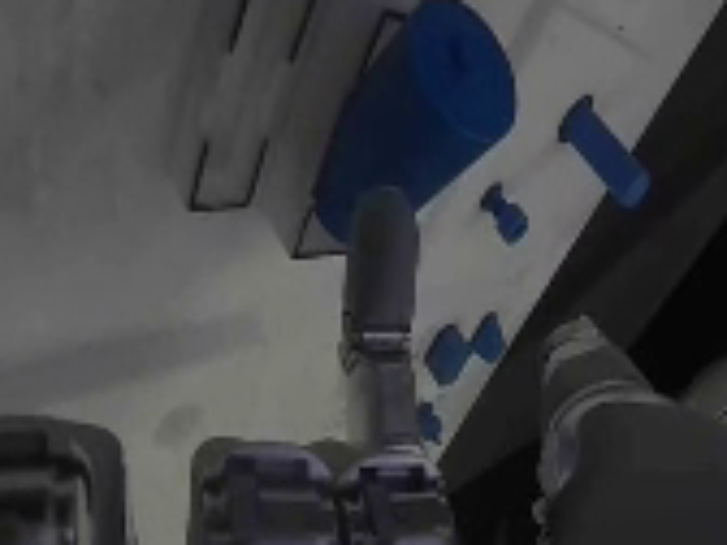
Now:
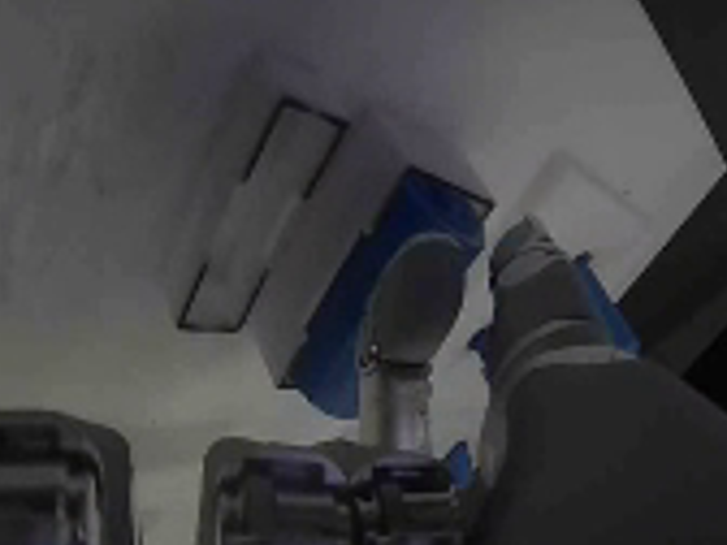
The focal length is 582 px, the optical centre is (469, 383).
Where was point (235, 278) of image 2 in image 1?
[238, 154]
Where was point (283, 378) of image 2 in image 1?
[296, 248]
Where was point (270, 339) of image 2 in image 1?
[279, 210]
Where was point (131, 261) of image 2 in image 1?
[140, 155]
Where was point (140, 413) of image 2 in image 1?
[161, 312]
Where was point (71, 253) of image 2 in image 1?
[82, 156]
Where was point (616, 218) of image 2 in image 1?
[614, 55]
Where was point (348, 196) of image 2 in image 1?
[334, 53]
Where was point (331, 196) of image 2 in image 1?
[317, 55]
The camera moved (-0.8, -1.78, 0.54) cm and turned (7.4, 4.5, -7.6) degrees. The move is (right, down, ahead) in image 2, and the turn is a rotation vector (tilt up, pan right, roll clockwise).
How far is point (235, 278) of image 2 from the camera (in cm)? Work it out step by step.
In image 1: (238, 154)
Lens distortion: too large to triangulate
Depth ≈ 13.5 cm
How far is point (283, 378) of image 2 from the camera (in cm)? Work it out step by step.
In image 1: (296, 248)
Lens distortion: too large to triangulate
Depth ≈ 16.2 cm
